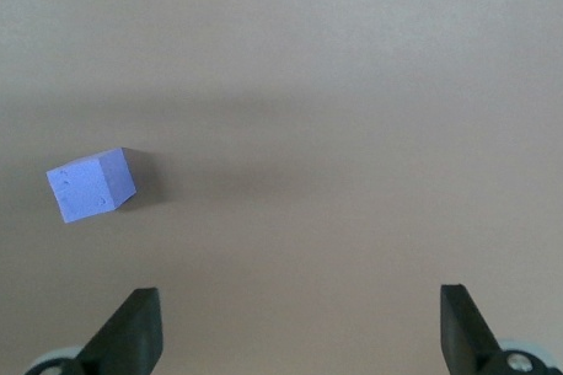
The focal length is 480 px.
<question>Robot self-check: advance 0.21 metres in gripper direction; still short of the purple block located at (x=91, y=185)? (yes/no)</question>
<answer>yes</answer>
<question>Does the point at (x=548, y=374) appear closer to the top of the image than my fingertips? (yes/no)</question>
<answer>no</answer>
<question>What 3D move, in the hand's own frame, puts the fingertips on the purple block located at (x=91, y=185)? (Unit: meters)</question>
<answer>0.249 metres left, 0.052 metres down, 0.348 metres forward</answer>
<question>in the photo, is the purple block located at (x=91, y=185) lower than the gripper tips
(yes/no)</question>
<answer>no</answer>
